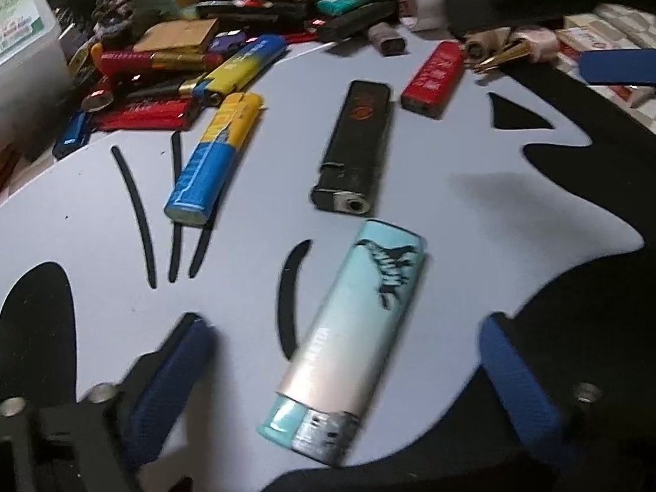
For my lab report, what is the width of the black lighter near (349, 169) in millimetres? -> 23 millimeters
